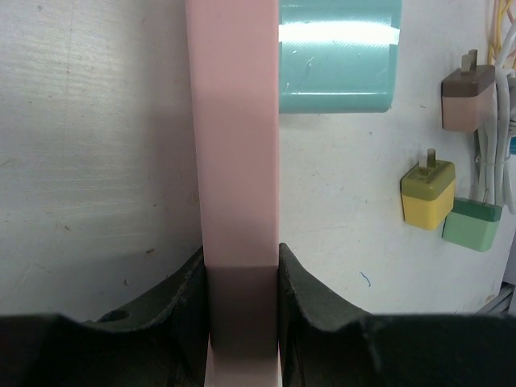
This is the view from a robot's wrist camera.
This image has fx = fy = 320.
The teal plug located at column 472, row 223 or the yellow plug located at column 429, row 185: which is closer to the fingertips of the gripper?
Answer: The yellow plug.
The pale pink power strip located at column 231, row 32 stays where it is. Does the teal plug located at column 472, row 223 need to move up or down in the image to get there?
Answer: Up.
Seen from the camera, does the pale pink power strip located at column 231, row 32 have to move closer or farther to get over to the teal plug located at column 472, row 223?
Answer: Farther.
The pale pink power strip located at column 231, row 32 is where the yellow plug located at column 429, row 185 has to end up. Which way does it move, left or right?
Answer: Left.
